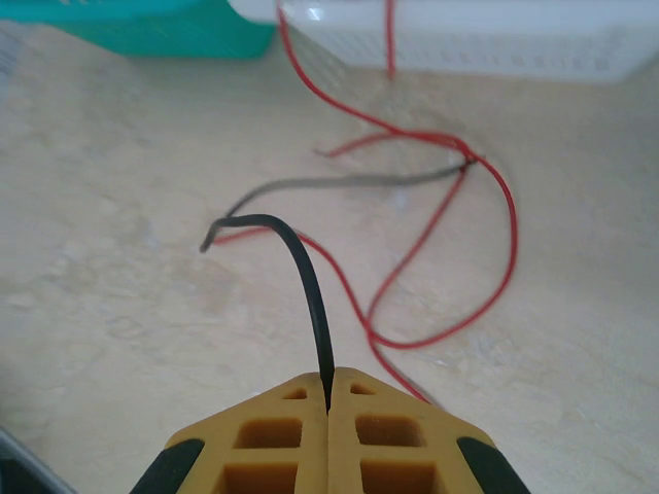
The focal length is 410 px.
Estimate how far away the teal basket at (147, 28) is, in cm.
33.2
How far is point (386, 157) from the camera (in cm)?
29.0
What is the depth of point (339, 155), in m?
0.305
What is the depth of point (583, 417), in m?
0.214
